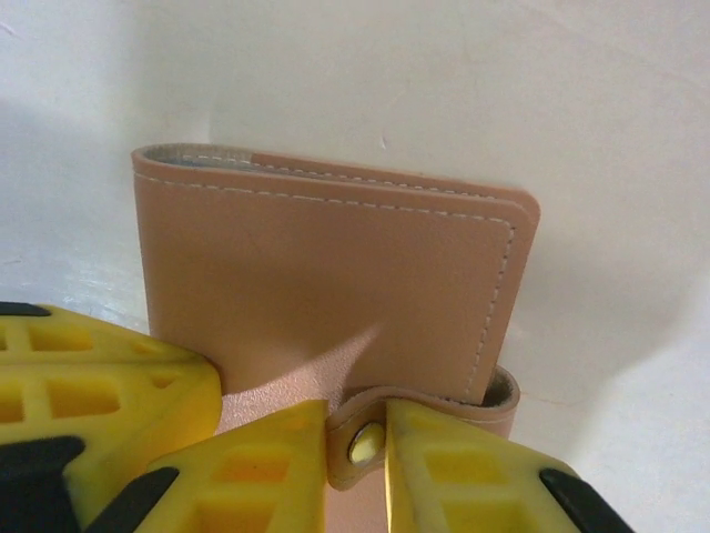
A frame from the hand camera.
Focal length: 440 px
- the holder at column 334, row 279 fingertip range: 35 millimetres
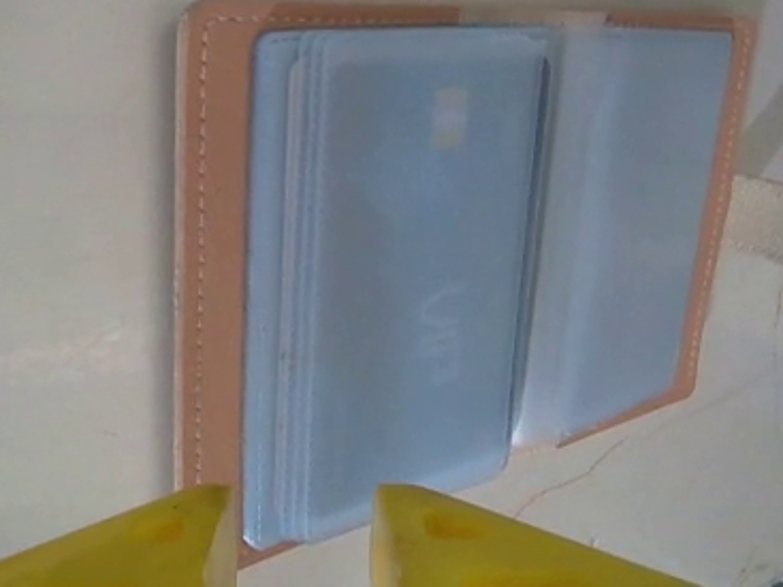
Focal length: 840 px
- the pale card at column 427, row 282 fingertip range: 74 millimetres
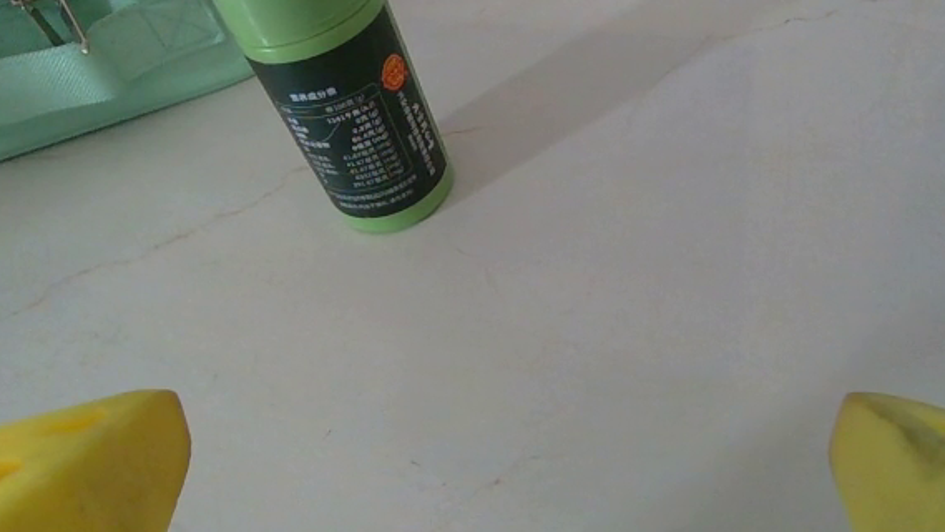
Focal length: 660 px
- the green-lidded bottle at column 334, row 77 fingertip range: 141 millimetres
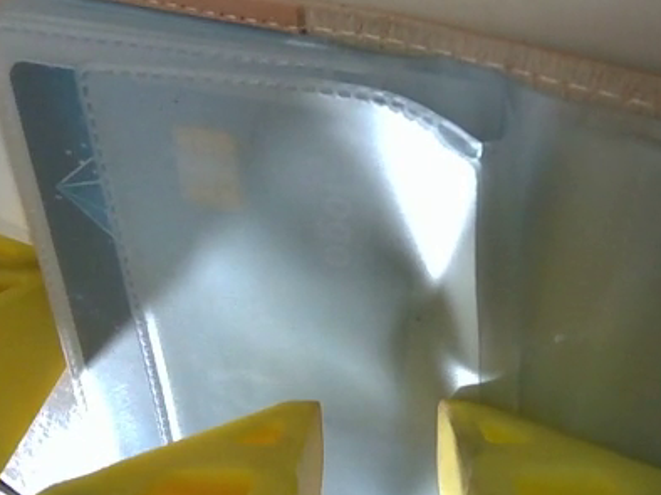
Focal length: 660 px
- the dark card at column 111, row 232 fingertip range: 51 millimetres
